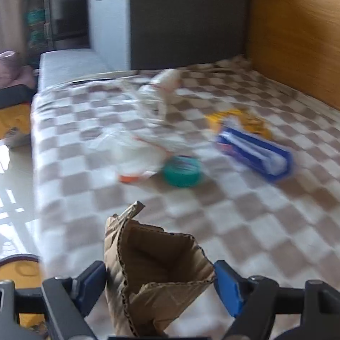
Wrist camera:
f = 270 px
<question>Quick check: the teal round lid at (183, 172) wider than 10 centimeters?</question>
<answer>Nope</answer>
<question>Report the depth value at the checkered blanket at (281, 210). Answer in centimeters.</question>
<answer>30 centimeters</answer>
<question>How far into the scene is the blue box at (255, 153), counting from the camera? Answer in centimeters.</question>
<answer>32 centimeters</answer>
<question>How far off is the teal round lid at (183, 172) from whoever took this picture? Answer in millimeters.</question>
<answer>318 millimeters</answer>
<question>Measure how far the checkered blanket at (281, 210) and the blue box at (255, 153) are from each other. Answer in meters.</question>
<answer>0.08 meters</answer>
